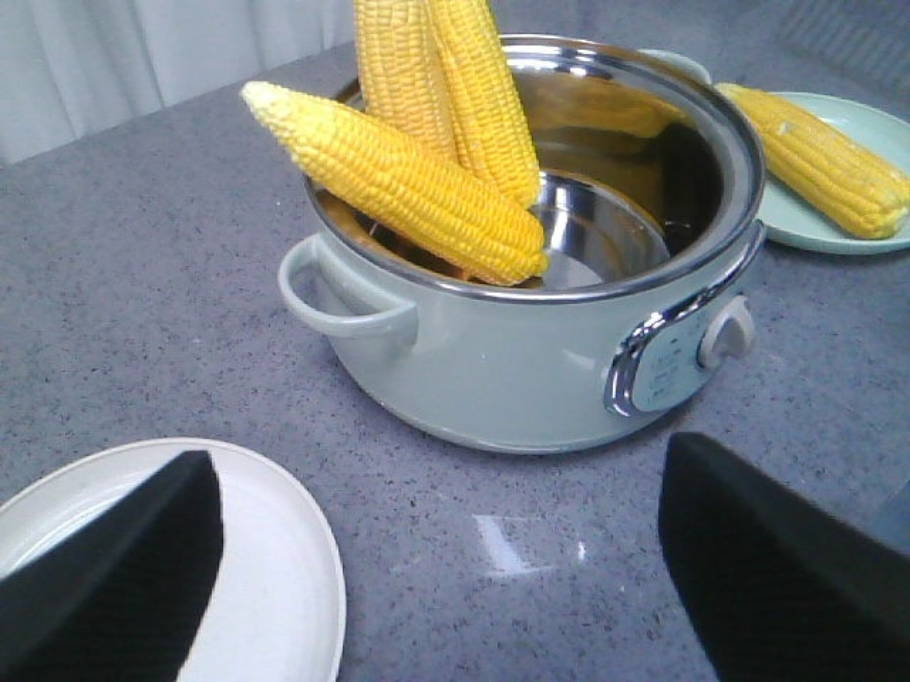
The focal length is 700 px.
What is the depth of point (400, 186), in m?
0.342
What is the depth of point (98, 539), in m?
0.084
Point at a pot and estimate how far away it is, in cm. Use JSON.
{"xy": [560, 363], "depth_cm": 31.8}
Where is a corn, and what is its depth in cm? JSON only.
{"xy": [835, 174], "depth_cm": 50.1}
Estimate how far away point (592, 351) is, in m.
0.315
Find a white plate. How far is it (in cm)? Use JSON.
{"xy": [273, 621], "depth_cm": 33.0}
